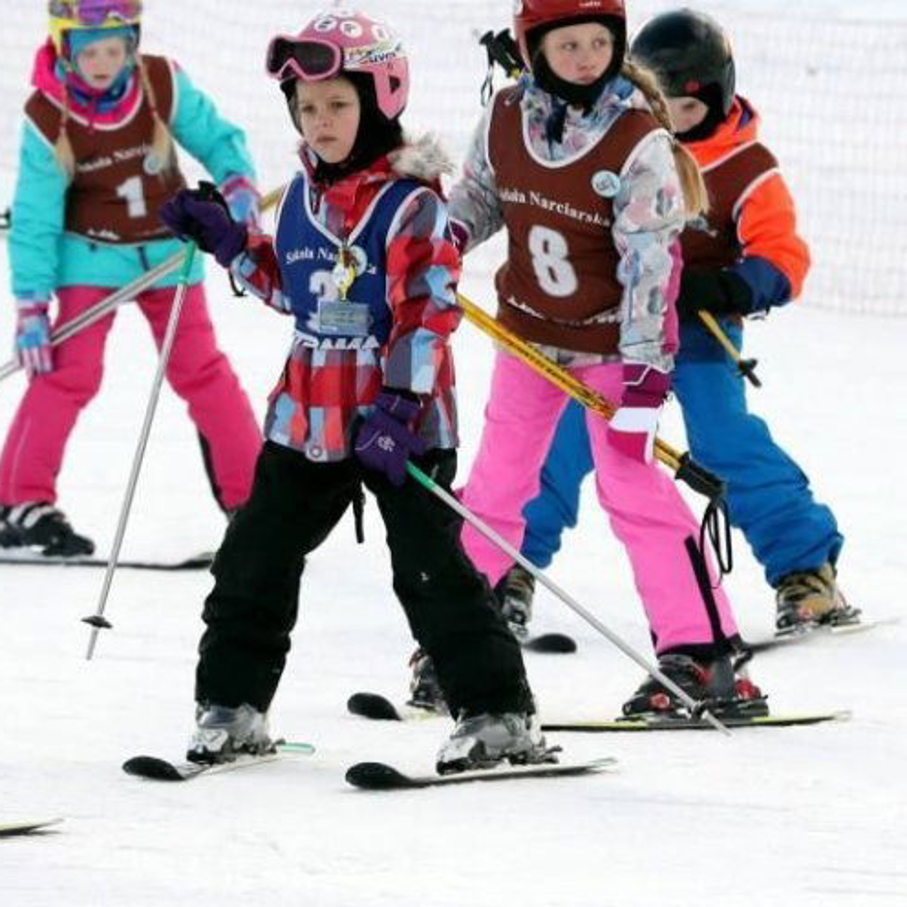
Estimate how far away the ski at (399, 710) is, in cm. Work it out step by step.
Edges: (351, 695), (441, 717)
Real size ≈ 20.6 cm
Size in pixels = √((441 - 351)² + (717 - 695)²) = 93 px
Focal length ≈ 6010 px
Distance from the camera = focal length · real size / size in pixels = 6010 · 20.6 / 93 = 1331.2 cm
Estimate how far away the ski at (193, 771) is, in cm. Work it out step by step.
Edges: (122, 770), (316, 750)
Real size ≈ 38.1 cm
Size in pixels = √((316 - 122)² + (770 - 750)²) = 195 px
Distance from the camera = focal length · real size / size in pixels = 6010 · 38.1 / 195 = 1174.3 cm
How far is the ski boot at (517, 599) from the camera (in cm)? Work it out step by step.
Edges: (525, 569), (516, 640)
Real size ≈ 18.2 cm
Size in pixels = √((525 - 516)² + (640 - 569)²) = 72 px
Distance from the camera = focal length · real size / size in pixels = 6010 · 18.2 / 72 = 1519.2 cm
